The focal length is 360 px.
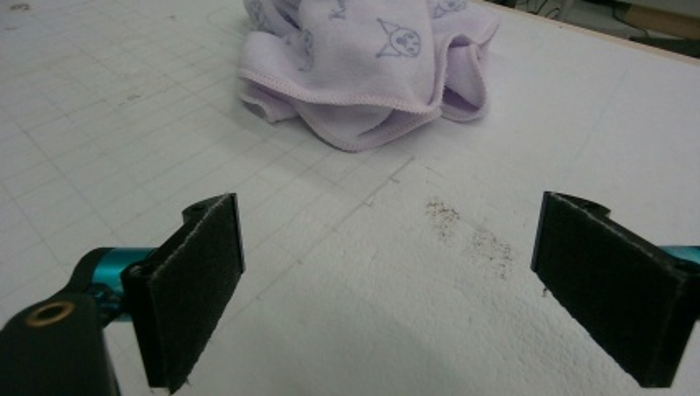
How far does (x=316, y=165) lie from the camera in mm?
205

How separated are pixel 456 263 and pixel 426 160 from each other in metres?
0.070

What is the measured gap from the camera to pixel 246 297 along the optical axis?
14.8cm

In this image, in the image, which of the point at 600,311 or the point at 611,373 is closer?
the point at 600,311

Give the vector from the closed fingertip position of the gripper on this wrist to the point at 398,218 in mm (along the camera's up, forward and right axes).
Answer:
(-4, 68, 16)

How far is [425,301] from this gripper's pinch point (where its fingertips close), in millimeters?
57

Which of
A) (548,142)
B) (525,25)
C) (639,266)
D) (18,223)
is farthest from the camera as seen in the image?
(525,25)

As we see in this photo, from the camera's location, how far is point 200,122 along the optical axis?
9.02 inches

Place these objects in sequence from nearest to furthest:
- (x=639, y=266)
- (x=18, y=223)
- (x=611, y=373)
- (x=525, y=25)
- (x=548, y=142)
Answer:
(x=639, y=266), (x=611, y=373), (x=18, y=223), (x=548, y=142), (x=525, y=25)

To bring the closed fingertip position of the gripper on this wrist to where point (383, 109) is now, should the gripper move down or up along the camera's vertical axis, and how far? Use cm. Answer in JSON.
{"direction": "up", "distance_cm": 5.9}

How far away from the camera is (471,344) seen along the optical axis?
0.138 m

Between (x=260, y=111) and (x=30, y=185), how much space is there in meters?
0.130

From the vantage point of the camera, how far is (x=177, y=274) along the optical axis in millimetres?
69

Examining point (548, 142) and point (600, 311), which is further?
point (548, 142)

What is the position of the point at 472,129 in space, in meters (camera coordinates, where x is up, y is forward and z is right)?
(0.044, 0.233, 0.080)

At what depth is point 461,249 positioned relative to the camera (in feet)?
0.552

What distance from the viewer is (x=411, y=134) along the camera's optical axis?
228mm

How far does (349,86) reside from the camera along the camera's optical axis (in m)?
0.204

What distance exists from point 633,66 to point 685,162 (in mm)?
128

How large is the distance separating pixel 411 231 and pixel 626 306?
0.107 meters

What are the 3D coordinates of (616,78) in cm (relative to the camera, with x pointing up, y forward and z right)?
(9.6, 28.6, 21.4)

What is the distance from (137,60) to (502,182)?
28.7 cm

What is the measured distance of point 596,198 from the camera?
19.3 centimetres

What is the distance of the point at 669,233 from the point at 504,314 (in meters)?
0.106

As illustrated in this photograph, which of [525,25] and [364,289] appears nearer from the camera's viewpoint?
[364,289]

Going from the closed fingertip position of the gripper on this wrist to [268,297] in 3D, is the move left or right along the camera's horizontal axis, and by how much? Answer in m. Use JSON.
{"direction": "left", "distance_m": 0.042}

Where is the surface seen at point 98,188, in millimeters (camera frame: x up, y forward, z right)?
(5, 188, -132)
